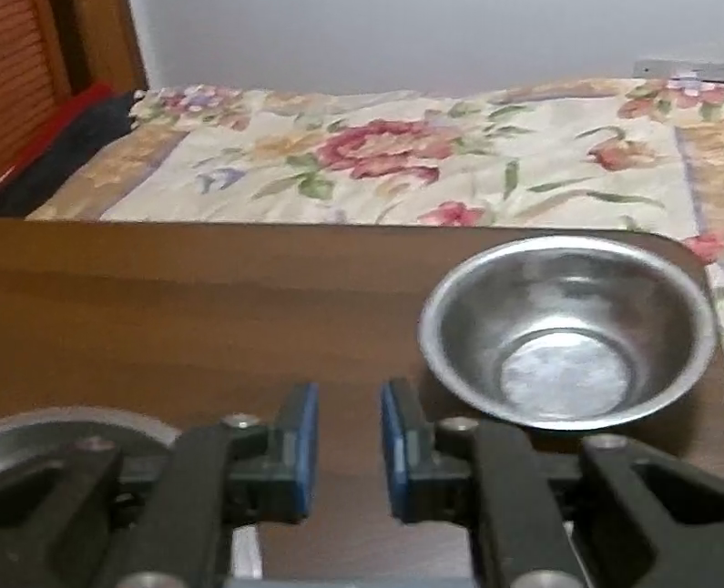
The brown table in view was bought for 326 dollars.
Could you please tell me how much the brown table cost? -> 326 dollars
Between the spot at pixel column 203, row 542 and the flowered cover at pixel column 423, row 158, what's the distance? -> 1.11 m
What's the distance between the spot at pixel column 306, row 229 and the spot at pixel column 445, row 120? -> 0.93 m
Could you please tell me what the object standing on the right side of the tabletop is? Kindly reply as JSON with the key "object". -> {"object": "metal bowl"}
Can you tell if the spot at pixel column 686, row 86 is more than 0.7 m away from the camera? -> yes
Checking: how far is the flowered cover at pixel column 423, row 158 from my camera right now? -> 1.15 m
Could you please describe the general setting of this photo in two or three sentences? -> A gripper is held open over a brown tabletop with metal kitchenware on it. Behind the table is a surface covered with a floral cloth, with a plain pale wall beyond it.
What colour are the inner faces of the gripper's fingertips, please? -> Blue
